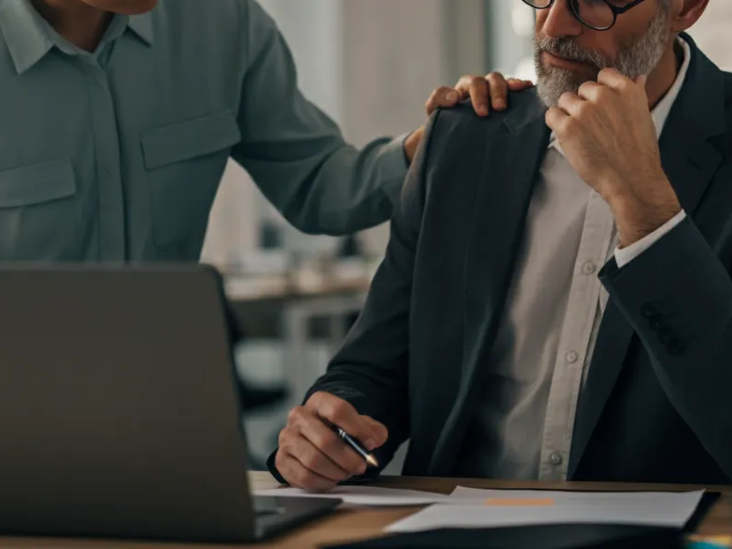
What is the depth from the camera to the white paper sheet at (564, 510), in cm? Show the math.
Edges: (417, 512), (697, 508)
Actual size across the view ≈ 23.0 cm
Size in pixels = √((697 − 417)² + (512 − 508)²) = 280 px
Focal length ≈ 2670 px
Distance from the camera = focal length × actual size ÷ size in pixels = 2670 × 23.0 ÷ 280 = 219.3 cm
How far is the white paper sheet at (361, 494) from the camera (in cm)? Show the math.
Edges: (255, 495), (445, 495)
Actual size across the view ≈ 16.4 cm
Size in pixels = 445 − 255 = 190 px
Distance from the camera = focal length × actual size ÷ size in pixels = 2670 × 16.4 ÷ 190 = 230.5 cm
